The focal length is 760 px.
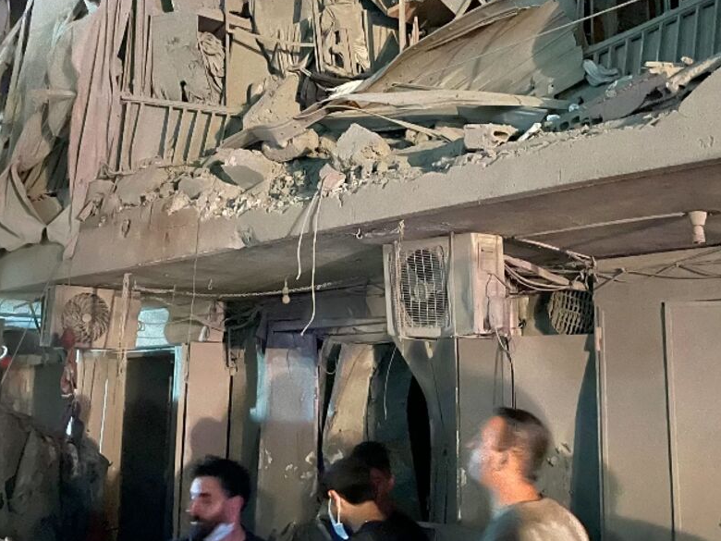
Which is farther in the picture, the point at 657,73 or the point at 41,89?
the point at 41,89

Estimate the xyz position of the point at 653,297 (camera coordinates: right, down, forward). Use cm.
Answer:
(204, 19, 524)

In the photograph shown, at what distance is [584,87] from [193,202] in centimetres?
312

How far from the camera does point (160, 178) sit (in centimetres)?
644

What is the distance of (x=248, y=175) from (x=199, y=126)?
214 centimetres

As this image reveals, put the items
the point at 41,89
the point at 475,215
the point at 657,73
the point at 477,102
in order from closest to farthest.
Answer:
the point at 657,73 < the point at 475,215 < the point at 477,102 < the point at 41,89

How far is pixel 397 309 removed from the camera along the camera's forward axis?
4.82m

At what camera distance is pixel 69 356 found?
743 centimetres

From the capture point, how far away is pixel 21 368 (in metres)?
10.6

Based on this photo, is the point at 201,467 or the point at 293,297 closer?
the point at 201,467

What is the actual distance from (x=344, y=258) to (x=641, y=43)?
9.42ft

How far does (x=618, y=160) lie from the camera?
3.34 meters

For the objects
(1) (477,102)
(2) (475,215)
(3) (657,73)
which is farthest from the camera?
(1) (477,102)

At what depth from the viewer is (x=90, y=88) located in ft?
23.3

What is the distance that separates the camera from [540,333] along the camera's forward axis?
6.05m

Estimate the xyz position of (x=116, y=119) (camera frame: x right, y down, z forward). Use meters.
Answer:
(-2.30, -1.42, 7.15)

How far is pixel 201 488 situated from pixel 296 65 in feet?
15.7

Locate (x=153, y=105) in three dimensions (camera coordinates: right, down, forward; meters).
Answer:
(-1.99, -1.59, 7.34)

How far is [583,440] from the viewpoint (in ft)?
18.3

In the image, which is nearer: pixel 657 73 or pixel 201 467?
pixel 657 73

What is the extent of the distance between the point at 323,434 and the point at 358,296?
5.14 feet

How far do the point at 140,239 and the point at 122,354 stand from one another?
2223mm

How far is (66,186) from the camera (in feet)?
23.5
